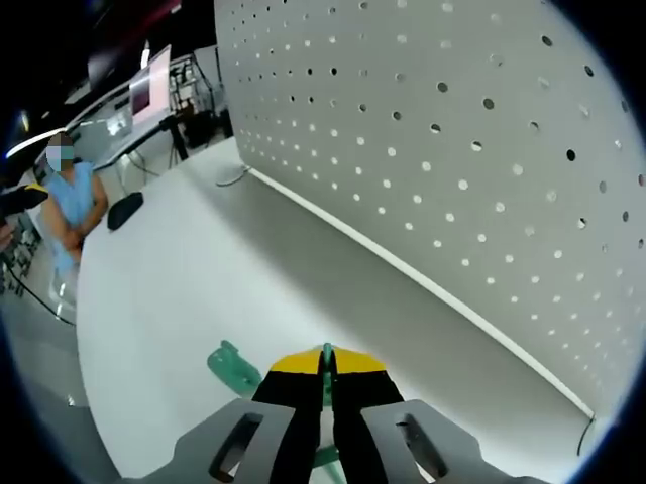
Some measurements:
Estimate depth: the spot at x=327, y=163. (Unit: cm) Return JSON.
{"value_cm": 18.7}

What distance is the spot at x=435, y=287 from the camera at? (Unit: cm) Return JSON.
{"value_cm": 17.5}

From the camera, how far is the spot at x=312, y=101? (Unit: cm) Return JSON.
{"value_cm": 15.2}

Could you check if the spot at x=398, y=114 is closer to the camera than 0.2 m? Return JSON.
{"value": true}

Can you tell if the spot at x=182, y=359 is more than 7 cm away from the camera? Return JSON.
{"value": true}

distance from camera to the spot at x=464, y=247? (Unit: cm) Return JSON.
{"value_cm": 13.1}

